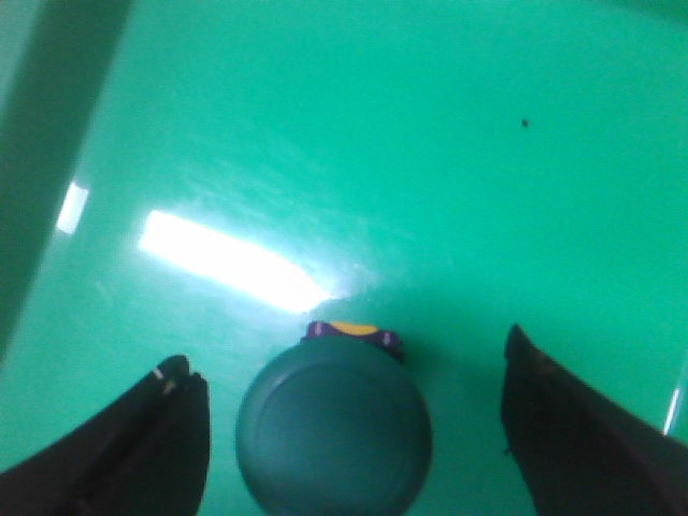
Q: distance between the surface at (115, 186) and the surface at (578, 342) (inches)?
6.5in

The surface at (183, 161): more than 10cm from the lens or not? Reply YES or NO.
YES

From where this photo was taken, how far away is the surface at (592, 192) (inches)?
7.0in

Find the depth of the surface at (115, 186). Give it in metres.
0.186m

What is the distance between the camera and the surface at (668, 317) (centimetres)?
17.2cm

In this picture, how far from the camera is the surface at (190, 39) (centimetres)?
19.2cm

